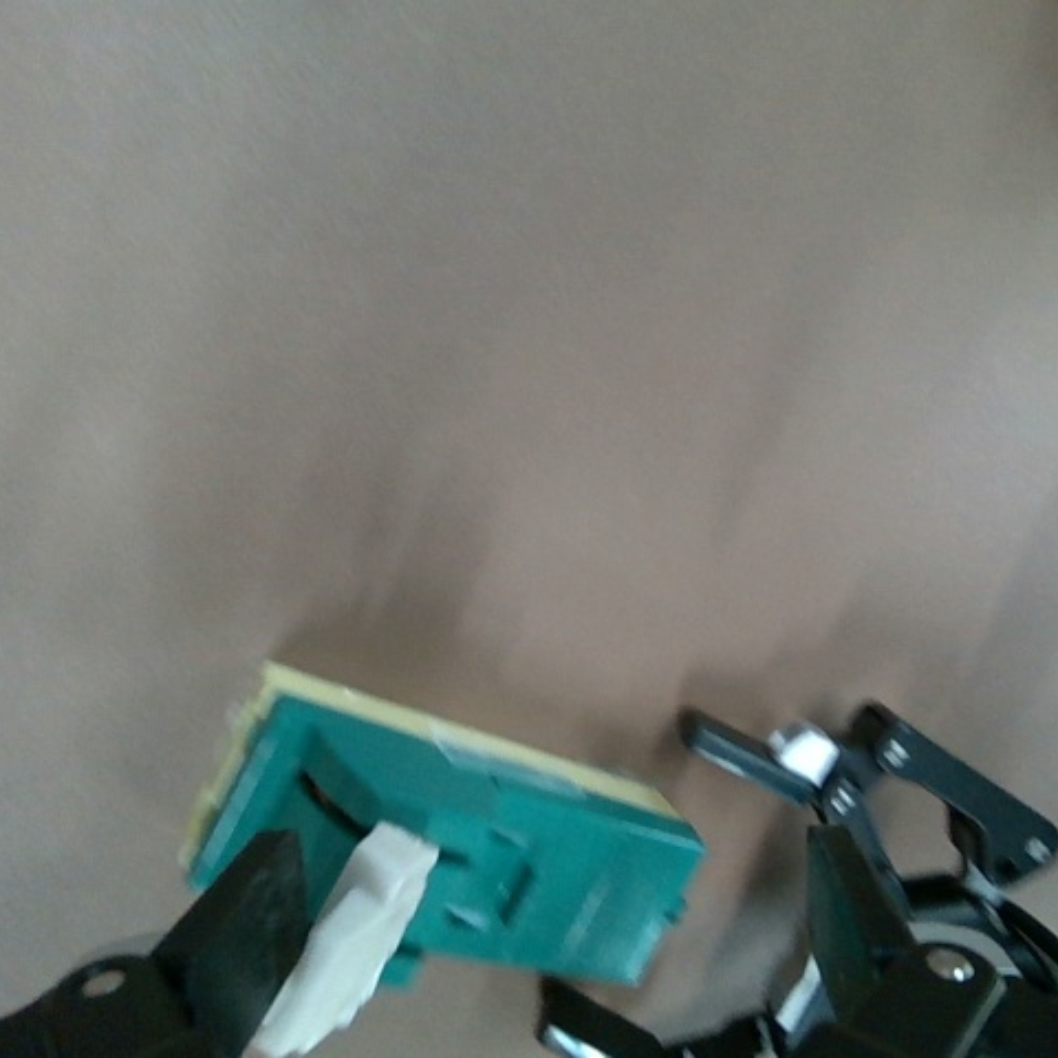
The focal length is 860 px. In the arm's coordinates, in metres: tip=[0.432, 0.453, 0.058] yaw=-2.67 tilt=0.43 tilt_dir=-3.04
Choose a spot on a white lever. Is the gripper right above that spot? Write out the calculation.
White lever: at (344, 948)
Going straight down, the gripper lands at: (471, 705)
Offset right in the picture ≈ -0.041 m
Offset up in the picture ≈ -0.001 m
Picture right, in the arm's axes = (cos(yaw), sin(yaw)) = (cos(-2.67), sin(-2.67)) = (-0.891, -0.454)
Picture up, in the arm's axes = (-sin(yaw), cos(yaw)) = (0.454, -0.891)
Move = offset right × picture right + offset up × picture up = -0.041 × (-0.891, -0.454) + (-0.001) × (0.454, -0.891) = (0.036, 0.020) m
Goal = tip + move = (0.432, 0.453) + (0.036, 0.020) = (0.468, 0.473) m
Length of the move = √(0.036² + 0.020²) = 0.041 m
Lined up (within 0.02 m)? 0.041 ≥ 0.02, so no
